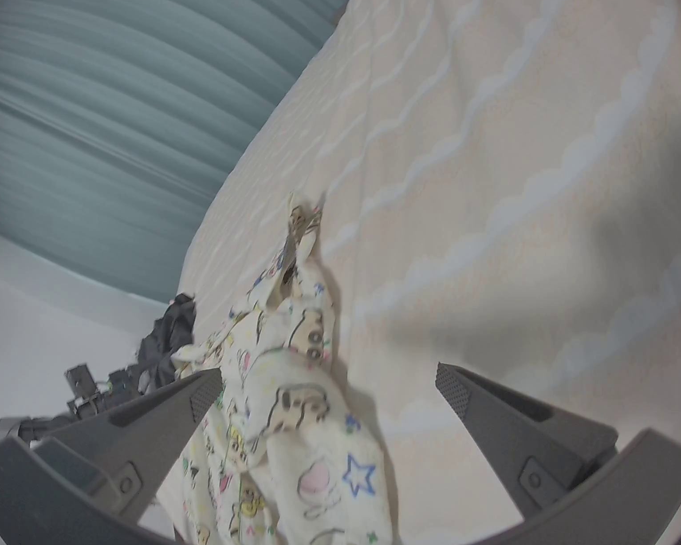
The depth at the point at [204, 400] is 3 inches.
The z-distance from the camera to the point at [408, 405] is 5 inches.
The range from the camera to the point at [161, 91] is 32 inches.
The point at [179, 398] lies at roughly 2 inches from the camera.
Of the pair the point at [237, 106] and the point at [413, 201], the one farther out is the point at [237, 106].
In the real scene, the point at [312, 443] and the point at [161, 91] are separated by 63 inches, point to point.
The direct distance between the point at [413, 201] and the point at [237, 106] works out to 55 inches.
